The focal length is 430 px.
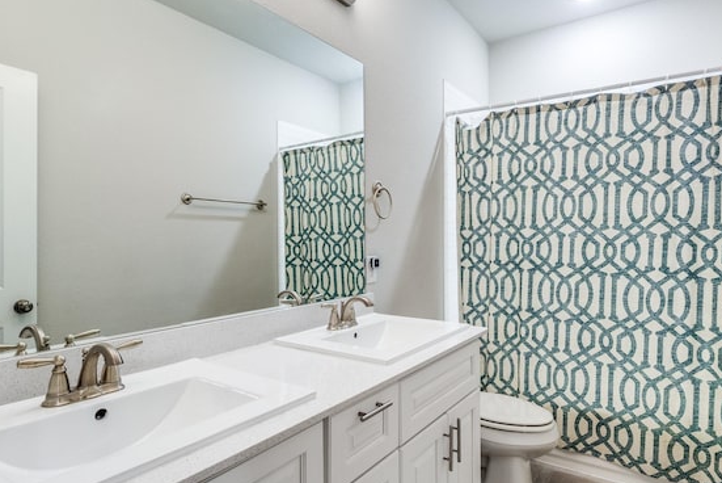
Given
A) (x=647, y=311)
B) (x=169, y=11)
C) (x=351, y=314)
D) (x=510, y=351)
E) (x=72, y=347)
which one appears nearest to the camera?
(x=72, y=347)

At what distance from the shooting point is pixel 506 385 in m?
2.29

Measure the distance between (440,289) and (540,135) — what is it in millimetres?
990

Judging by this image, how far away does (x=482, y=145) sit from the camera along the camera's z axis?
2.37 metres

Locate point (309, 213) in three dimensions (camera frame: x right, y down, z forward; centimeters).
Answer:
(-20, -11, 167)

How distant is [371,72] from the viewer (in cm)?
194

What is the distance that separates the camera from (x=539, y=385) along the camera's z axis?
7.20 ft

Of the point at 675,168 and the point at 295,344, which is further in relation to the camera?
the point at 675,168

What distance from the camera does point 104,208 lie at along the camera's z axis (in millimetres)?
1071

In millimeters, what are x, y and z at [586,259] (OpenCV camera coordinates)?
(1100, 87, 2062)

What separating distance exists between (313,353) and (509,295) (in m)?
1.37

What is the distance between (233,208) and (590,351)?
70.4 inches

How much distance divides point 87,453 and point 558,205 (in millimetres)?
2090

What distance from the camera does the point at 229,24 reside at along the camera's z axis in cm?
137

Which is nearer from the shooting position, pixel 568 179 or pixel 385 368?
pixel 385 368

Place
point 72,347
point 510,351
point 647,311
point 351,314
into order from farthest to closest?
1. point 510,351
2. point 647,311
3. point 351,314
4. point 72,347

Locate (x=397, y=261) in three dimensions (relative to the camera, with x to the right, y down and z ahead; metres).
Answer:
(0.18, 0.10, 2.13)

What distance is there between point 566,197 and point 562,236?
196mm

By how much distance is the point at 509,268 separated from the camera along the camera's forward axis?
228 centimetres

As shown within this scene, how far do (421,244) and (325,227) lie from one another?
766 mm

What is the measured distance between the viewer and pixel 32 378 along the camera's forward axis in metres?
0.93

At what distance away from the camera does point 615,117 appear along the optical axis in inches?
78.4

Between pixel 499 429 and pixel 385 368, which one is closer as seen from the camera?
pixel 385 368
